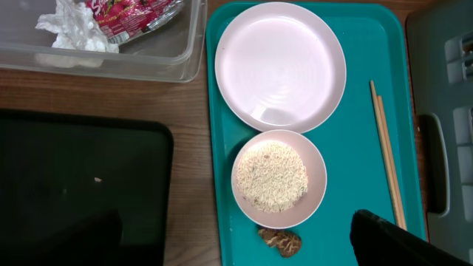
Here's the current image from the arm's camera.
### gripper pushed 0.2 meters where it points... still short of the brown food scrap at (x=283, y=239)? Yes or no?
No.

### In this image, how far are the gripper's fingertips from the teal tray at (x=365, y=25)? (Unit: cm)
Something like 40.6 centimeters.

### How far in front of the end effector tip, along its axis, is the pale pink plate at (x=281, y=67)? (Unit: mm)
That'd be 284 millimeters.

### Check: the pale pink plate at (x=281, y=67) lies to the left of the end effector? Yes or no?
No.

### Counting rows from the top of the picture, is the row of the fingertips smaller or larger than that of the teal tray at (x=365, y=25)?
The row number is larger for the fingertips.

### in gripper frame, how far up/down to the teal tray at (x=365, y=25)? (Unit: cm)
The up/down move of the end effector in its own frame that lines it up with the teal tray at (x=365, y=25) is 6.0 centimeters up.

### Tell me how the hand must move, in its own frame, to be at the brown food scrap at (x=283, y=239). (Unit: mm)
Shift 59 millimeters right, 184 millimeters down and 144 millimeters forward.

